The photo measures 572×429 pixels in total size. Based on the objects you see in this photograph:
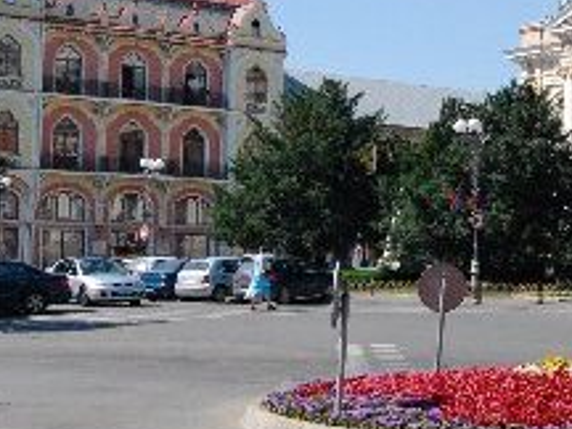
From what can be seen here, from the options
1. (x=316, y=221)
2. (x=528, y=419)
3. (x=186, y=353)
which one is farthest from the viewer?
(x=316, y=221)

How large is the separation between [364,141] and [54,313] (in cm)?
2849

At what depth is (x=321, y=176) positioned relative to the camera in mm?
66174

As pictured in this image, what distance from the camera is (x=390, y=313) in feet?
128

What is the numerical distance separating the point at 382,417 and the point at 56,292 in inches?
1205

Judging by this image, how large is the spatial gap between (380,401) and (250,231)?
53196 mm

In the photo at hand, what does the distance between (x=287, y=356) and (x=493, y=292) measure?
97.5ft

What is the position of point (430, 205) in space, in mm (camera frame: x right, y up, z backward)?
(5520, 347, -56143)

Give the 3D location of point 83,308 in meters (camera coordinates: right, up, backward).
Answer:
(-6.02, -2.80, -45.29)

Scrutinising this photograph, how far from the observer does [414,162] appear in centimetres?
5889

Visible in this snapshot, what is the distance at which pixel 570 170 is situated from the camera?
5596cm

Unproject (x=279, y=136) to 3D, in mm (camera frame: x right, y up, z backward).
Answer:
(-283, 3587, -67830)

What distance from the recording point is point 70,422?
51.1 ft

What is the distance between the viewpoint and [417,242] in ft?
184

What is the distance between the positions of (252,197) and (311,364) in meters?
44.5

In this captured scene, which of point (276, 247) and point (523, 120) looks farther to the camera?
point (276, 247)

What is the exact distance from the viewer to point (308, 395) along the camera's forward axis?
49.9 feet

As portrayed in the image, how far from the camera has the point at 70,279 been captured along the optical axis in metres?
48.1

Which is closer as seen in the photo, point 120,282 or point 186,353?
point 186,353

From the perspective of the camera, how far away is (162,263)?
5330 cm

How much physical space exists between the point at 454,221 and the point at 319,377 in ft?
117

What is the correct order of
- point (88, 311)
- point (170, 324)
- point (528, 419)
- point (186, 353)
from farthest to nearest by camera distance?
1. point (88, 311)
2. point (170, 324)
3. point (186, 353)
4. point (528, 419)

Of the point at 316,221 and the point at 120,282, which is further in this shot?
the point at 316,221
